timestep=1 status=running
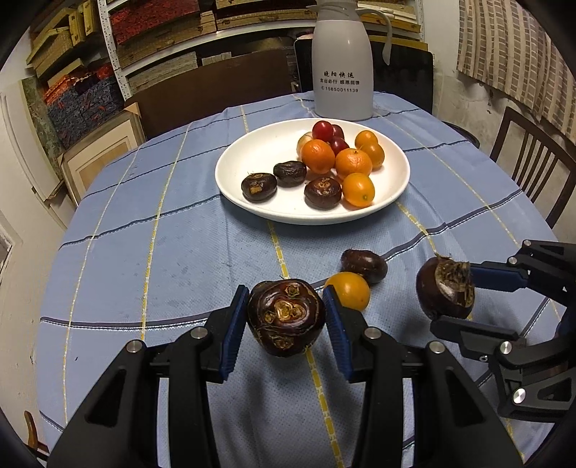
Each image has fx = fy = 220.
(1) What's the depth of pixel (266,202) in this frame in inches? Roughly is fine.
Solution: Relative to the camera, pixel (266,202) sits at a depth of 10 in.
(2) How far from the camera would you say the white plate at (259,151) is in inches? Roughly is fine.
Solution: Looking through the camera, the white plate at (259,151) is about 13 in away.
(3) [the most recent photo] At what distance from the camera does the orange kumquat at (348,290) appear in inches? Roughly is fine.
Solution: The z-distance from the camera to the orange kumquat at (348,290) is 6 in.
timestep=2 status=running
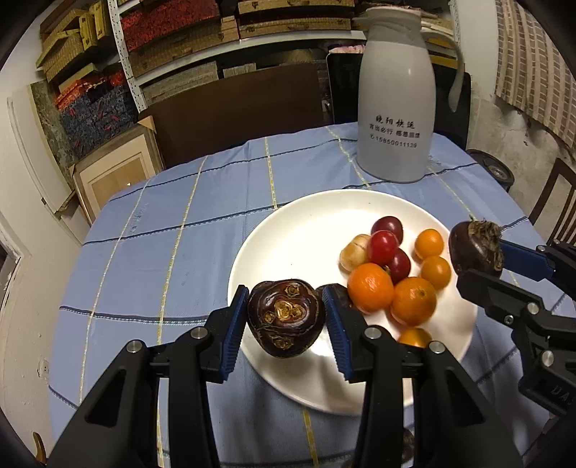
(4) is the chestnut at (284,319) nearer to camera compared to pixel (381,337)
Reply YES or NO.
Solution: NO.
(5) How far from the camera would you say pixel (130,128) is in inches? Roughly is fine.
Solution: The camera sees pixel (130,128) at a depth of 31 in.
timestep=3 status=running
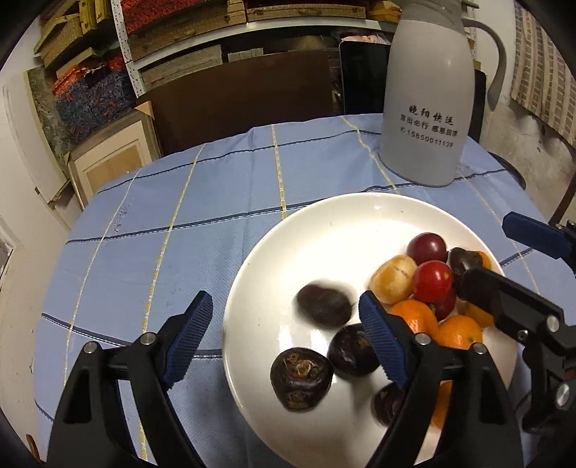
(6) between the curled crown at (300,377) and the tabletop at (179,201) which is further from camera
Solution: In this photo, of the curled crown at (300,377) and the tabletop at (179,201), the more distant one is the tabletop.
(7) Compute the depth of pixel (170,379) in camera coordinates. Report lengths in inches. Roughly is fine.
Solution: The estimated depth of pixel (170,379) from the camera is 2 in.
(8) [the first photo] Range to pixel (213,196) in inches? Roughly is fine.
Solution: Pixel (213,196) is at a depth of 12 in.
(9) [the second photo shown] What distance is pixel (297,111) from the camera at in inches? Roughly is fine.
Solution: Relative to the camera, pixel (297,111) sits at a depth of 37 in.
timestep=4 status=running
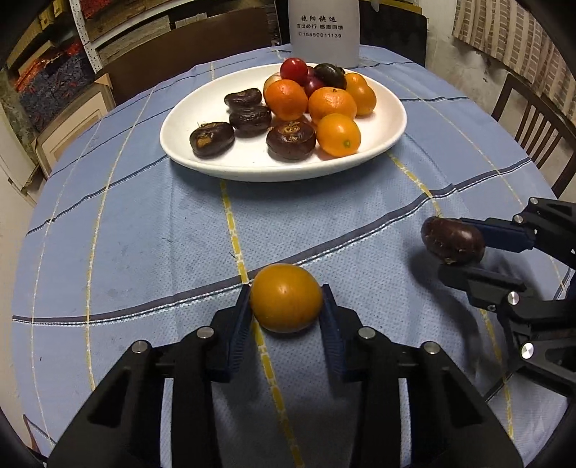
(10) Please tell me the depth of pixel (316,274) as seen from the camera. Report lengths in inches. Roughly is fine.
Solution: The range from the camera to pixel (316,274) is 5 in.
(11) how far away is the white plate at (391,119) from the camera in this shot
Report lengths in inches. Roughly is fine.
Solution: The picture puts the white plate at (391,119) at a depth of 7 in.
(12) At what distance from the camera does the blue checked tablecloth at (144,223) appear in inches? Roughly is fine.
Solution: The depth of the blue checked tablecloth at (144,223) is 7 in.
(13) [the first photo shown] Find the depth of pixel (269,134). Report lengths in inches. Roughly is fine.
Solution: Pixel (269,134) lies at roughly 14 in from the camera.
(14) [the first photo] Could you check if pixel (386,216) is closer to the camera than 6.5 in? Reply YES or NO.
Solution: NO.
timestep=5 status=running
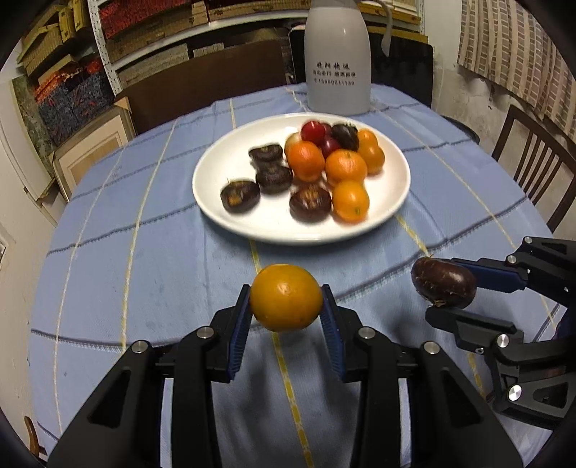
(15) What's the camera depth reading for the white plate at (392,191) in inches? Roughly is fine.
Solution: The camera's distance to the white plate at (392,191) comes out to 8 in.
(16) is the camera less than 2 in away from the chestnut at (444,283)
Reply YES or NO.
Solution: NO.
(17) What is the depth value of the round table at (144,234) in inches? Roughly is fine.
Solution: The round table at (144,234) lies at roughly 10 in from the camera.
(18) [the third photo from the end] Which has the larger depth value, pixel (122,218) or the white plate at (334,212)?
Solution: Depth comparison of pixel (122,218) and the white plate at (334,212): the farther is pixel (122,218).
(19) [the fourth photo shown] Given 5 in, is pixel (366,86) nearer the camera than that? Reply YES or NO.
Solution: NO.
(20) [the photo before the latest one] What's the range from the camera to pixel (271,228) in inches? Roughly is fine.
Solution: The depth of pixel (271,228) is 6 in.
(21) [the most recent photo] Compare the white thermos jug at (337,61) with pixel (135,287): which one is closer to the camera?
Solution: Looking at the white thermos jug at (337,61) and pixel (135,287), the camera sits closer to pixel (135,287).
